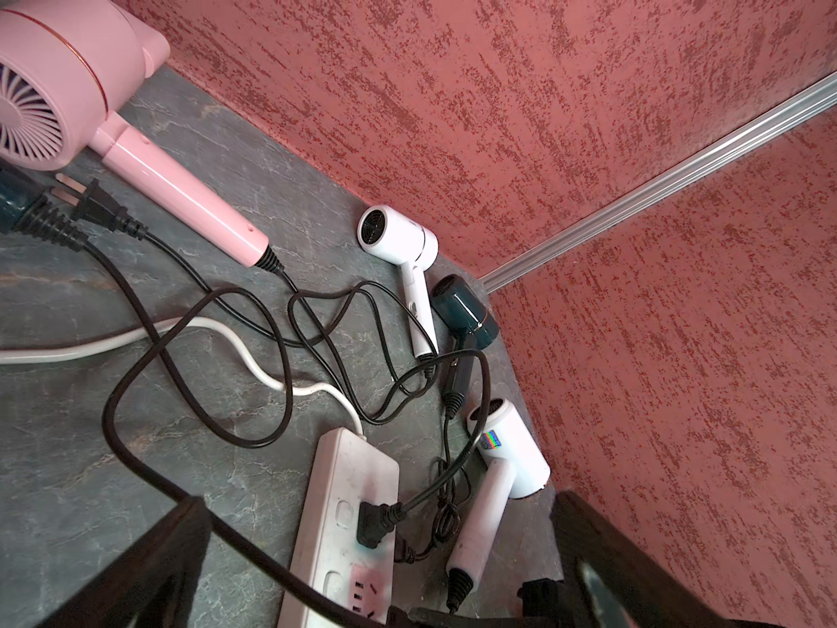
(1) Should a gripper that must stay clear of the smooth pink plastic blow dryer at (33, 73) avoid moving left from the power strip at (347, 570), as seen by the camera?
Solution: Yes
(2) If the black plug at (95, 208) were pushed straight away from the power strip at (347, 570), which way would it move from the camera's view, left or right?
Solution: Left
(3) Suppose the picture is shown in a mirror. Does the smooth pink plastic blow dryer at (33, 73) then appear on the left?
Solution: No
